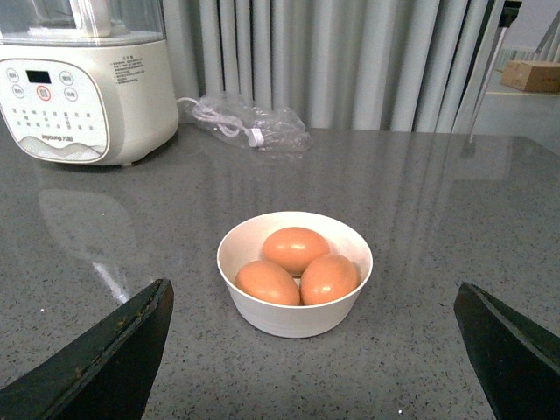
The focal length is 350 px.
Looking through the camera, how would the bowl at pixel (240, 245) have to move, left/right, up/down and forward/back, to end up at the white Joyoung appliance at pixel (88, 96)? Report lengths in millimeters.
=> 205 millimeters left / 173 millimeters up / 138 millimeters forward
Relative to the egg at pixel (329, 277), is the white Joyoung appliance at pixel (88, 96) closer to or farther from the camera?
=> farther
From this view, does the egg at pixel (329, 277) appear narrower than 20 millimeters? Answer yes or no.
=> no
